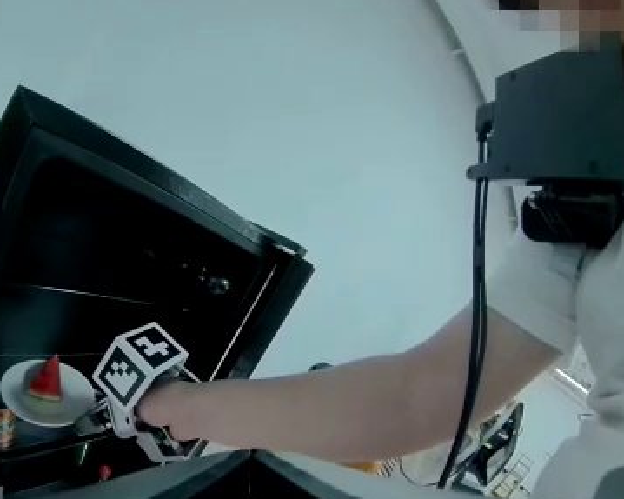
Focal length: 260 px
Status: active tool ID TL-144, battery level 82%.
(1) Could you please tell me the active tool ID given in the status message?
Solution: TL-144.
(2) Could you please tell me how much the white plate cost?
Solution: I'm sorry, but the photo can't show how much the plate cost.
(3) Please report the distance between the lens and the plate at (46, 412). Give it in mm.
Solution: 203
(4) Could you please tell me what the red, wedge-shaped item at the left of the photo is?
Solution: It looks like a slice of watermelon.
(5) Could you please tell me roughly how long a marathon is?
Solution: About 42.2 kilometres.
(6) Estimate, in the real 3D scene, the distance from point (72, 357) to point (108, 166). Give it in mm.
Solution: 497
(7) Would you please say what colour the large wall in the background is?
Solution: Pale bluish grey.
